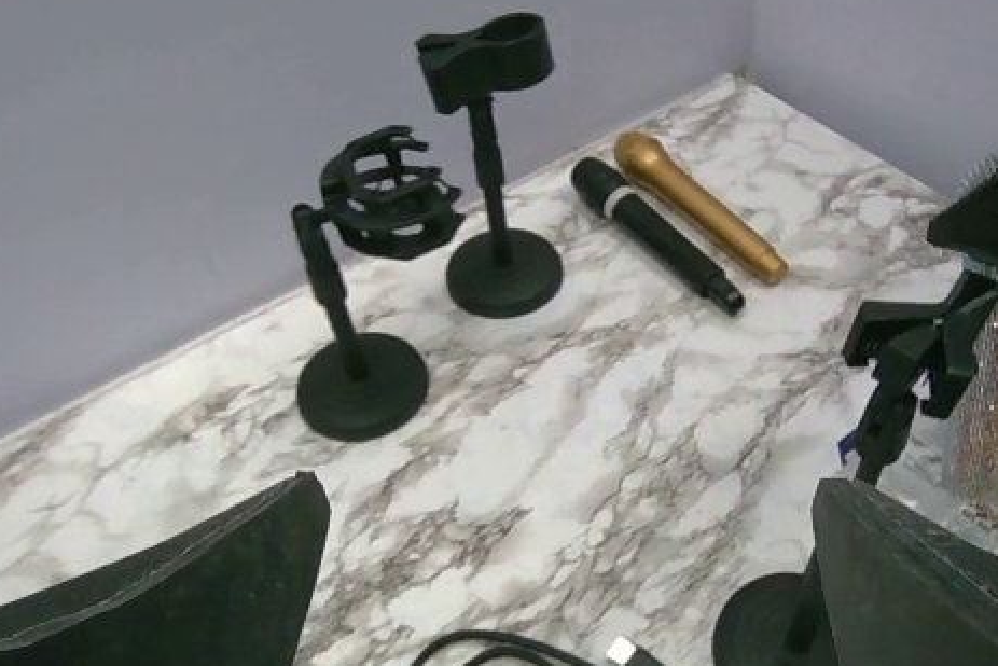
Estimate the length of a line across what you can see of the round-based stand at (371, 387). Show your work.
Physical size: about 10.7 cm
Opposite edges: (298, 387), (427, 387)
Apparent size = 427 - 298 = 129 px
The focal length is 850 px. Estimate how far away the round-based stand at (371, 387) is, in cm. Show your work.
Depth = focal length * physical size / apparent size = 850 * 10.7 / 129 = 70.5 cm
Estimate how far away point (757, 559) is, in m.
0.62
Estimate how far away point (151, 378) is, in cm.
72.8
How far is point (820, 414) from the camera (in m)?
0.70
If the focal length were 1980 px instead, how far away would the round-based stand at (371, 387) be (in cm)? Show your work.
Depth = focal length * physical size / apparent size = 1980 * 10.7 / 129 = 164.2 cm
